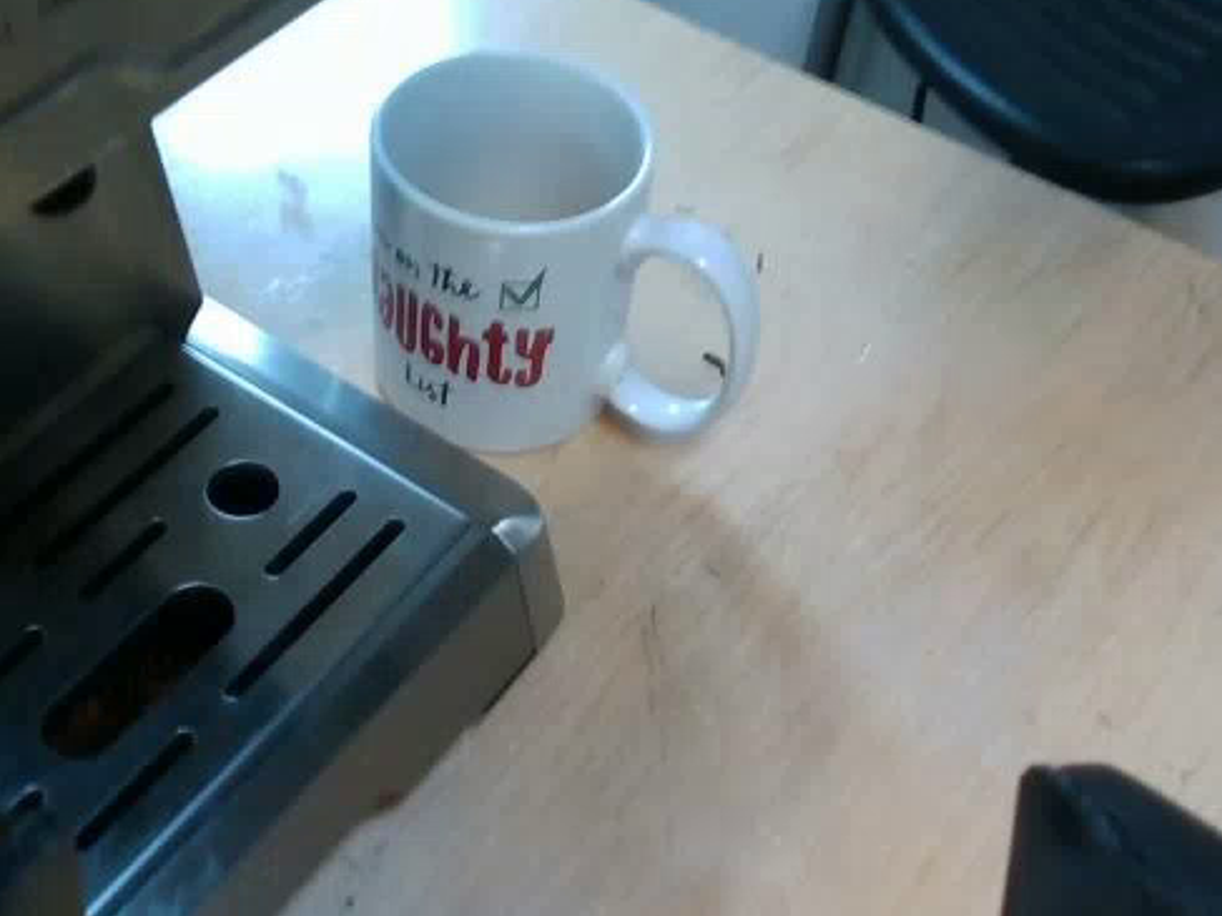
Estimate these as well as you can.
(1) What's the grasp width for the white mug, in cm?
Solution: approximately 10.4 centimeters
(2) Which one's further back, the dark chair seat or the white mug?
Solution: the dark chair seat
